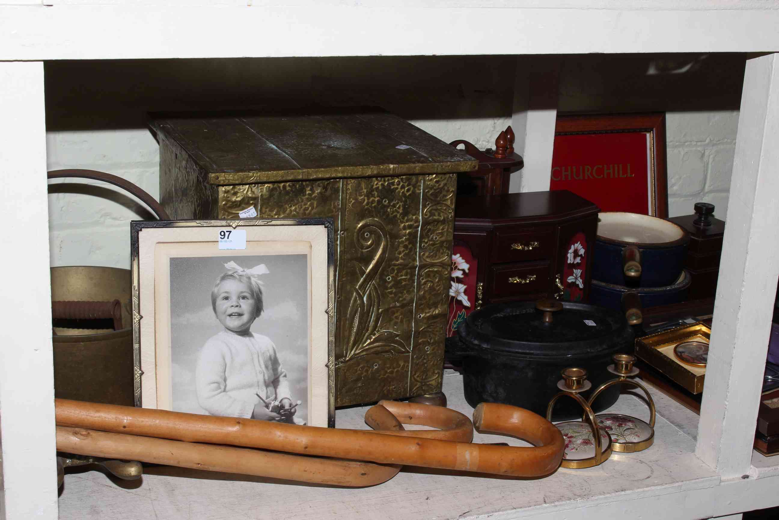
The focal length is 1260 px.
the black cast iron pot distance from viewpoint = 5.4 ft
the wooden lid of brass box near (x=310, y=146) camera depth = 5.2 ft
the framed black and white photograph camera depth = 5.0 ft
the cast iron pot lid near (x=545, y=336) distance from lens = 5.5 ft
